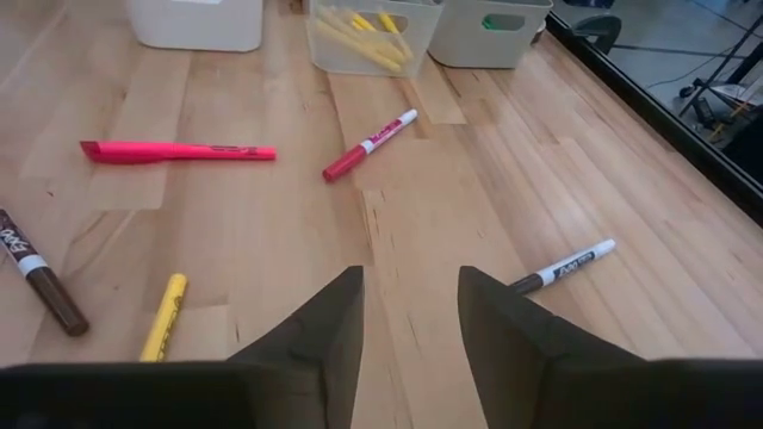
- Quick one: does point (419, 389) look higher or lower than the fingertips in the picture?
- Lower.
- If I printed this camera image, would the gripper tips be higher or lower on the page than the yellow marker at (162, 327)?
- Higher.
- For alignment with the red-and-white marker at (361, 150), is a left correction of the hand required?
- Yes.
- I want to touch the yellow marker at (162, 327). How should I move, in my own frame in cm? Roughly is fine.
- 12 centimetres to the left, 7 centimetres down and 7 centimetres forward.
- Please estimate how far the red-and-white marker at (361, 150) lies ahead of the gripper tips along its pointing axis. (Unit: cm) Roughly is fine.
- 23 centimetres.
